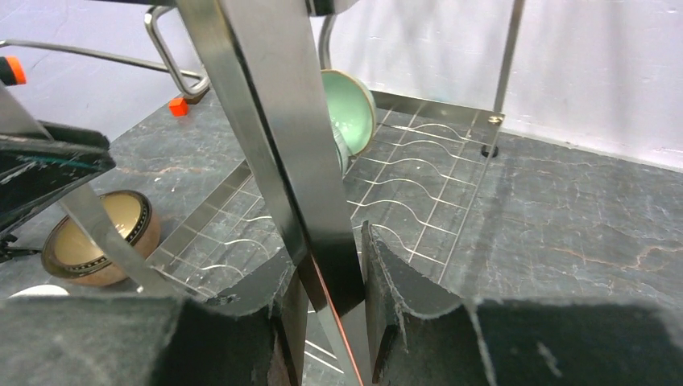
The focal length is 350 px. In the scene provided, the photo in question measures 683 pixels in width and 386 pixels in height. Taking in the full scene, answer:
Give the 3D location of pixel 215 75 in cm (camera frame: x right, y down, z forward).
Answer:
(-2.3, -2.2, 6.4)

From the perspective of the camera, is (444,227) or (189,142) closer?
(444,227)

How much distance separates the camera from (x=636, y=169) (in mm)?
447

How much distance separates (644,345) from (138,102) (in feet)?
2.940

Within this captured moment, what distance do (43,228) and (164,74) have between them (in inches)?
16.56

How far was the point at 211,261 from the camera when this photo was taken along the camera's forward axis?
1.455ft

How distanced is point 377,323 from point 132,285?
44.9cm

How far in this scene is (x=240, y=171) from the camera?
1.795 feet

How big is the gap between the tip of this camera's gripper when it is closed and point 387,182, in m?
0.352

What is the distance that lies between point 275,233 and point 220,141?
0.813 feet

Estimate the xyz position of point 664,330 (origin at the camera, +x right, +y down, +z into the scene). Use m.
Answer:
(0.030, 0.013, 0.032)

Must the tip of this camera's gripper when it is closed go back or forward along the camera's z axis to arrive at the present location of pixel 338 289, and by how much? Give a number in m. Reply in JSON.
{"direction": "back", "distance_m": 0.045}

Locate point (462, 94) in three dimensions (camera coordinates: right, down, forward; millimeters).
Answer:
(199, -161, 561)

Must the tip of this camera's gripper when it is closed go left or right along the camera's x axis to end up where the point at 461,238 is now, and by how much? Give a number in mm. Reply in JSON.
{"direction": "right", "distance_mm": 148}

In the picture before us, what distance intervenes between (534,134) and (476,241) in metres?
0.228

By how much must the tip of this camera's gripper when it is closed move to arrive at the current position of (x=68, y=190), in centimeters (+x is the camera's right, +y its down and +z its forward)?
(-16.0, -1.9, 5.6)

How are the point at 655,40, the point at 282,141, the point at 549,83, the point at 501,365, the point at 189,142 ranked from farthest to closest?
1. the point at 189,142
2. the point at 549,83
3. the point at 655,40
4. the point at 282,141
5. the point at 501,365

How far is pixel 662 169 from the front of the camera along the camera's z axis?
1.450ft

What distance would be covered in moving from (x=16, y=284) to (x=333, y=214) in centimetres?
58.4

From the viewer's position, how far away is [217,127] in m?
0.647

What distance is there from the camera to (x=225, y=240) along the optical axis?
463 millimetres

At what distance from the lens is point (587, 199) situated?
427mm

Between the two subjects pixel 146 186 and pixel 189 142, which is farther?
pixel 189 142

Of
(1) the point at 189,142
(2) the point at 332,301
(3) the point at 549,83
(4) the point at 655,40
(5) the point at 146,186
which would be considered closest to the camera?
(2) the point at 332,301

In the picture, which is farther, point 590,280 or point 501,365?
point 590,280

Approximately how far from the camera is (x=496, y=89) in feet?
1.726

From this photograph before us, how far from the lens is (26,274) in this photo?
1.551ft
